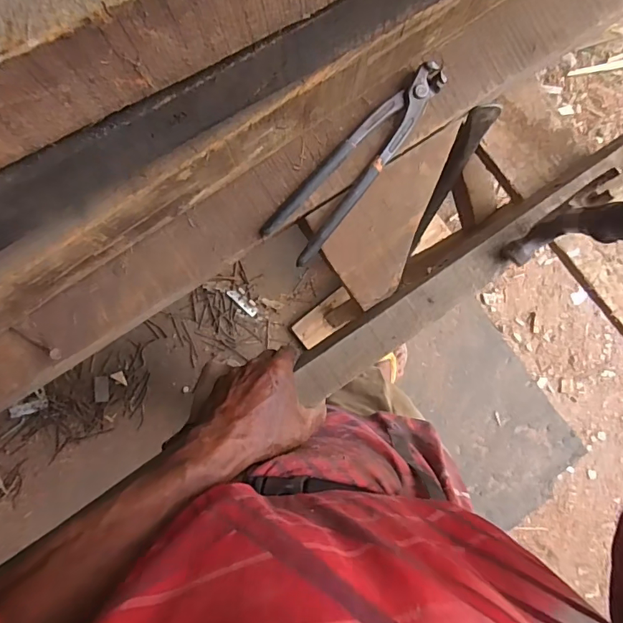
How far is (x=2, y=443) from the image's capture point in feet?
3.795

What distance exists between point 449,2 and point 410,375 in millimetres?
1080

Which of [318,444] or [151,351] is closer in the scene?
[318,444]

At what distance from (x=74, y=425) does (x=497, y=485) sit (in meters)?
1.193

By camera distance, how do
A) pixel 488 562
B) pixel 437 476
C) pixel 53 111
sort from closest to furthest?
pixel 53 111
pixel 488 562
pixel 437 476

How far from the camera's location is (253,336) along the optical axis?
1.267 meters

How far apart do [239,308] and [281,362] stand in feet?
2.752

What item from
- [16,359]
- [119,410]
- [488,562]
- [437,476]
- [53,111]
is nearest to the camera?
[53,111]

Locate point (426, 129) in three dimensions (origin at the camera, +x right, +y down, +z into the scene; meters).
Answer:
(0.111, -0.177, 0.430)

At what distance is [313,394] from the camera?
1.482ft

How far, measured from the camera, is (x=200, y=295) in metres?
1.251

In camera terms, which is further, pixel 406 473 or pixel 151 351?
pixel 151 351

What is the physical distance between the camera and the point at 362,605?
232 mm

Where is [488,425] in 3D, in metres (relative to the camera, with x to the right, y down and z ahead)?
(0.520, 0.332, 1.348)

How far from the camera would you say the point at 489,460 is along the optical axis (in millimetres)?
1345

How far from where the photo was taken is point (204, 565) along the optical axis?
25.8cm

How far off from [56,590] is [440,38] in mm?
526

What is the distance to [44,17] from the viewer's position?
185 mm

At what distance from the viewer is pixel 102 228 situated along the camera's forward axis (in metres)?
0.334

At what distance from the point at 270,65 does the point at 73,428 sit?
1194 millimetres

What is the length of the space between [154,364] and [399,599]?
3.595ft

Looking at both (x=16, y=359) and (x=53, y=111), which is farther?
(x=16, y=359)

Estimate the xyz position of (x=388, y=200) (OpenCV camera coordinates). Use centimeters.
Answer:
(7.6, -11.0, 44.3)
